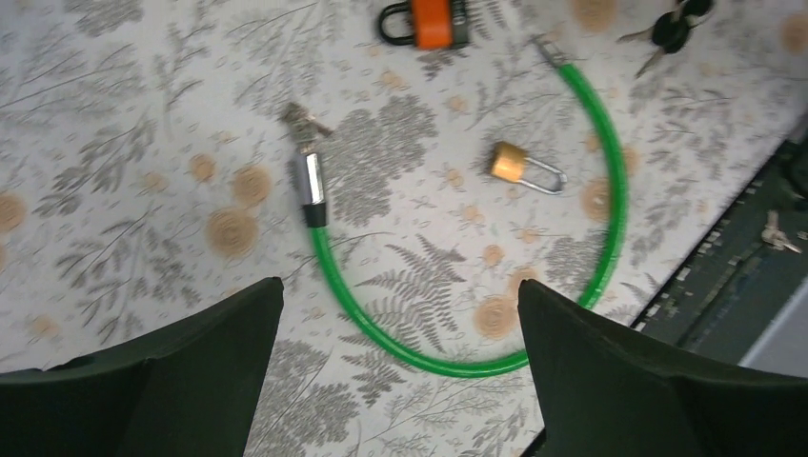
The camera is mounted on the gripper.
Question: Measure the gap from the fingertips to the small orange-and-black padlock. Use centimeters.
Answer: 24.9 centimeters

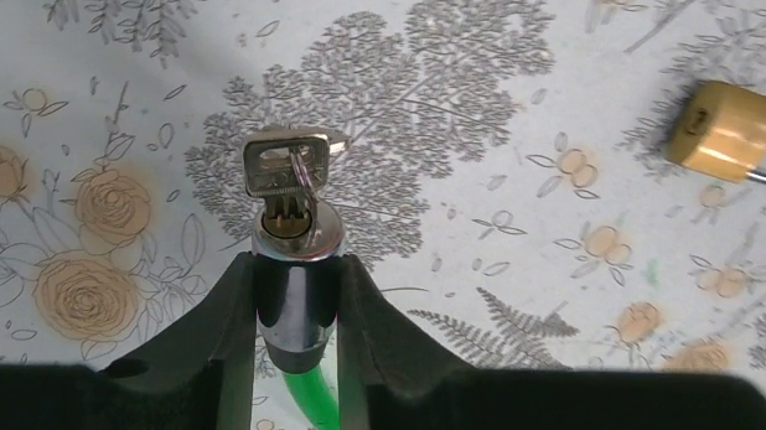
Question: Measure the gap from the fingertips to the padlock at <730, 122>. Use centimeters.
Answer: 14.9 centimeters

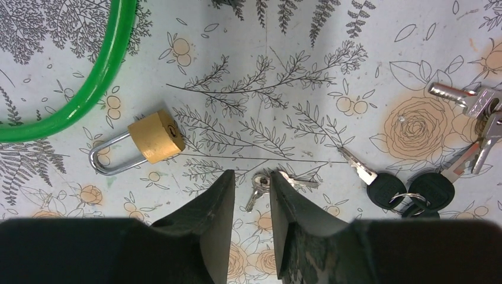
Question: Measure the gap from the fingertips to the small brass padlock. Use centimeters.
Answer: 6.8 centimeters

